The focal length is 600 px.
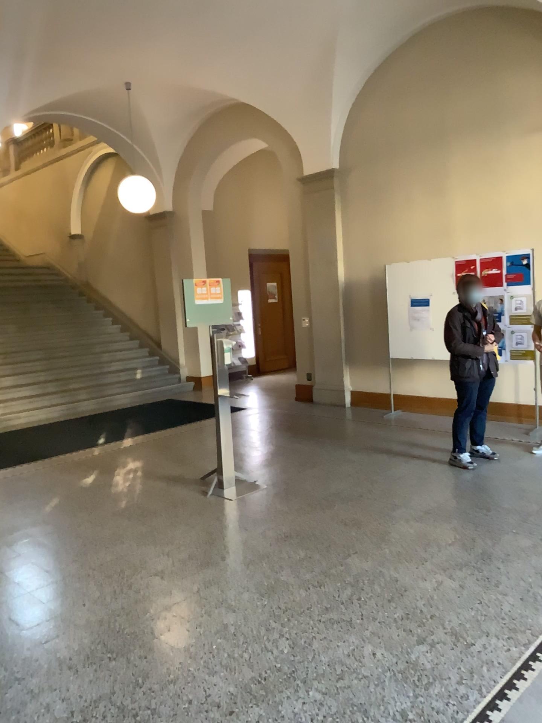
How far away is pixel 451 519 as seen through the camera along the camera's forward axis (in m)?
4.12

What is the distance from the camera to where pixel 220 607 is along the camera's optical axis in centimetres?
316

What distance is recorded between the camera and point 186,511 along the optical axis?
15.1 feet

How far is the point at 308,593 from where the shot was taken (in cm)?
325

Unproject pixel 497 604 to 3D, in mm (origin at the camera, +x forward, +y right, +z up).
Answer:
(3020, 1136, -1255)

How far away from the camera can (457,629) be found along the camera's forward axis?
2.82m

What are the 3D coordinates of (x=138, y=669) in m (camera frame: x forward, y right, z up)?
(2.67, -0.58, -1.40)

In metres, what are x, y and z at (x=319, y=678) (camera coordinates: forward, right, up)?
(2.54, 0.21, -1.36)

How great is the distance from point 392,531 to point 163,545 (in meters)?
1.52

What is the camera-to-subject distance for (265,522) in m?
4.28

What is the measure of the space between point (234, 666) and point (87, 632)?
2.68 feet

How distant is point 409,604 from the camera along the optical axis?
121 inches

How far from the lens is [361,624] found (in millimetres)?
2918

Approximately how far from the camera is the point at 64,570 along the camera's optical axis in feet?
12.1
